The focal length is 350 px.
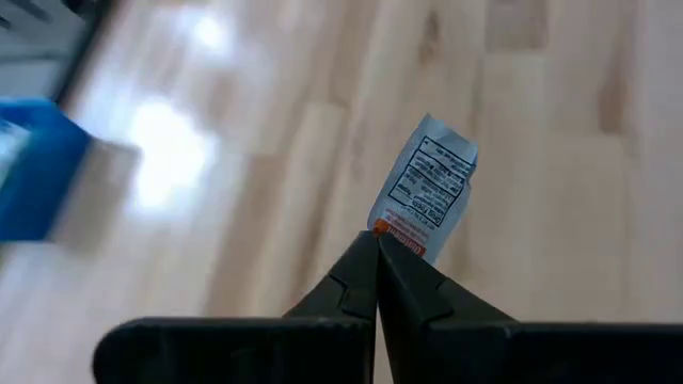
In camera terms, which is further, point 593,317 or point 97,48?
point 97,48

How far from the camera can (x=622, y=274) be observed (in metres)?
0.178

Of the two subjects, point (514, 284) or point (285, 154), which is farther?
point (285, 154)

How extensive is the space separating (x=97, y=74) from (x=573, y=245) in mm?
541

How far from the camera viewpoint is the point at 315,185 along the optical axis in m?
0.264

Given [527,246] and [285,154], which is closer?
[527,246]

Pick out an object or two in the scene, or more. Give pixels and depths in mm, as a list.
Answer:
- small white packet (426, 190): 111 mm

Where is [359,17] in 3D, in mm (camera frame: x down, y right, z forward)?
(-159, 14, 308)

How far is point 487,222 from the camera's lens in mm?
211

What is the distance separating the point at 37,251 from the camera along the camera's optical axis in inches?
14.17

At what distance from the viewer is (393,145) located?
0.826 feet

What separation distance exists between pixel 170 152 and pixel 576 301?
0.347 meters

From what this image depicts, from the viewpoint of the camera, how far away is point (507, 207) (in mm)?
209

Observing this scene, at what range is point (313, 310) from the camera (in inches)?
2.38

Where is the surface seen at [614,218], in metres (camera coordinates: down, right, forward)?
(0.013, 0.148, 0.188)

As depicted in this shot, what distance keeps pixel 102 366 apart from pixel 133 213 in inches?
13.40

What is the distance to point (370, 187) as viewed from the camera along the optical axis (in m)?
0.247

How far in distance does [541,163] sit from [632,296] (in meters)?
0.084
